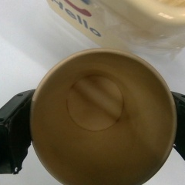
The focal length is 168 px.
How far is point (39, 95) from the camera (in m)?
0.080
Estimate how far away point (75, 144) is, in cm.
11.7
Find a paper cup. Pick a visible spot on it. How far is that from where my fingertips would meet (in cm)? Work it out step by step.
Where the fingertips would meet: at (95, 102), depth: about 11.2 cm
Paper cup: at (102, 116), depth: about 16.0 cm
Forward = object depth - fingertip depth = 16.0 - 11.2 = 4.8 cm
Right of the fingertips: about 1.1 cm
Down from the fingertips: about 1.6 cm
Total distance = sqrt(forward^2 + right^2 + down^2) = sqrt(4.8^2 + 1.1^2 + 1.6^2) = 5.2 cm
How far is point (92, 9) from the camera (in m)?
0.124
